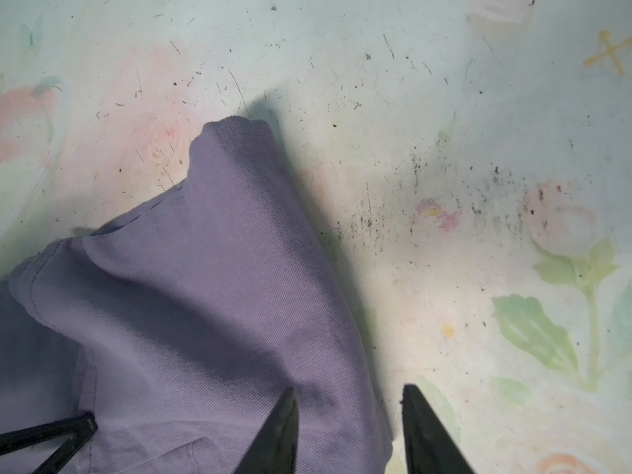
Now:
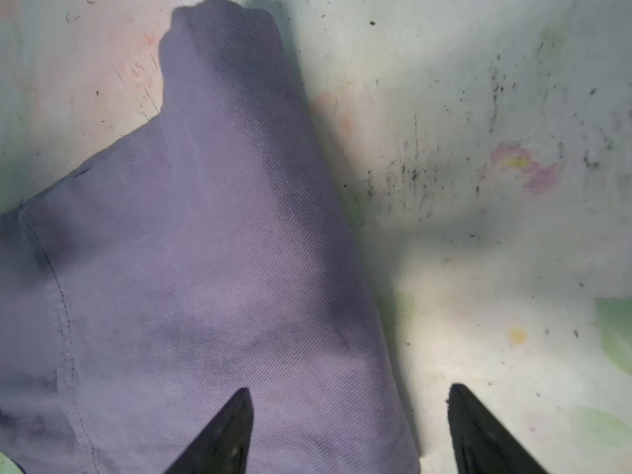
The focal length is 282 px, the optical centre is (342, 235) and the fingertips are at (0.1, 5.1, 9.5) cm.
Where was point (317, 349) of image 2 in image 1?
[319, 346]
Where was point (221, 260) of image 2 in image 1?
[243, 290]
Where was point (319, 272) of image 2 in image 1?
[316, 290]
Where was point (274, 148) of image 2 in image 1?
[278, 209]
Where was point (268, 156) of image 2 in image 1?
[275, 214]
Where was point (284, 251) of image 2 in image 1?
[290, 278]
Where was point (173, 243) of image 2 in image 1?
[192, 285]
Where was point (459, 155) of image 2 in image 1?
[397, 208]
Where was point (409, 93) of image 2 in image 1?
[362, 169]
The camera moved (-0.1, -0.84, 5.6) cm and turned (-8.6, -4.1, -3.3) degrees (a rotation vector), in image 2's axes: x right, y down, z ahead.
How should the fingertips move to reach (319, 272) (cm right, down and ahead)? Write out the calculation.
In image 1: (316, 290)
Lens distortion: small, but non-square pixels can throw off triangulation
Depth ~ 12.4 cm
Right of the camera = (x - centre x) * depth / focal length = (319 - 342) * 12.4 / 282 = -1.0 cm
Down from the camera = (y - centre y) * depth / focal length = (272 - 235) * 12.4 / 282 = 1.6 cm
Offset = (right, down, depth) - fingertips = (-1.0, 1.6, 12.4) - (0.1, 5.1, 9.5) = (-1.1, -3.5, 2.9) cm
Would closing now pinch that exact spot? no
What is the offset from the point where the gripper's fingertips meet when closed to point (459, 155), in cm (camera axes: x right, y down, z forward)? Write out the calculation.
In image 1: (397, 208)
Lens distortion: small
Without the rotation = (397, 208) rotated by (8.6, 4.1, 3.3) degrees = (423, 167)
Disparity in x = 423 - 459 = -36 px
Pixels from centre = 423 - 342 = 81 px
Depth = (focal length * move right - pixels from centre * move ahead) / disparity = (282 * (-0.1) - 81 * 5.6) / (-36) = (-28.2 - 453.6) / (-36) = -481.8 / (-36) = 13.4 cm
Right of the camera ~ 5.6 cm
Down from the camera ~ -3.6 cm
Offset = (right, down, depth) - fingertips = (5.6, -3.6, 13.4) - (0.1, 5.1, 9.5) = (5.5, -8.7, 3.9) cm
Would closing now pinch that exact spot? no
